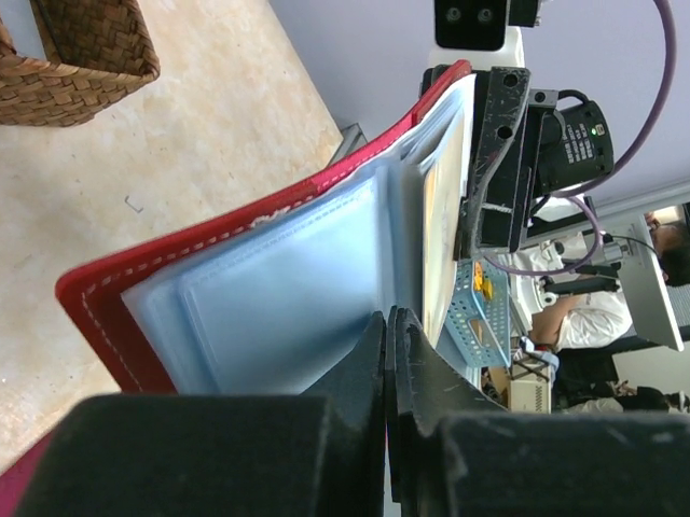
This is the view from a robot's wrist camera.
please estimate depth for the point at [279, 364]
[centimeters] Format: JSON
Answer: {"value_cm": 12.3}
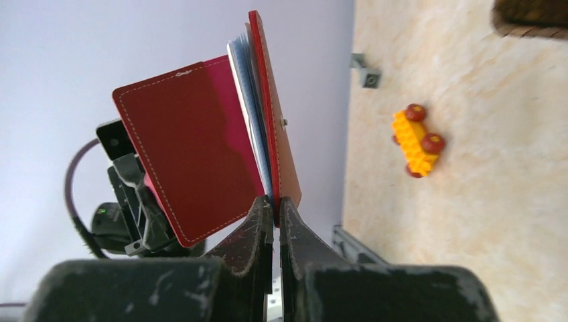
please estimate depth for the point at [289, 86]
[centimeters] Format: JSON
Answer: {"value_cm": 79.0}
